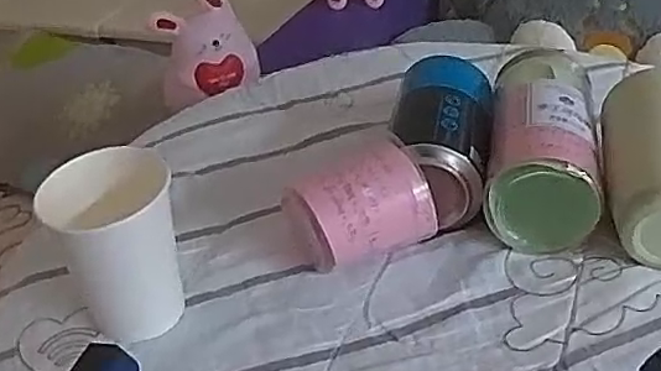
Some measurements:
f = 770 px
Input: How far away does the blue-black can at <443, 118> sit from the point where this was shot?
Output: The camera sees the blue-black can at <443, 118> at a depth of 452 mm.
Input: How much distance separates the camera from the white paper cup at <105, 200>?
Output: Along the camera's viewing axis, the white paper cup at <105, 200> is 400 mm out.
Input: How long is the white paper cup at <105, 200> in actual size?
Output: Based on the photo, the length of the white paper cup at <105, 200> is estimated at 104 mm.
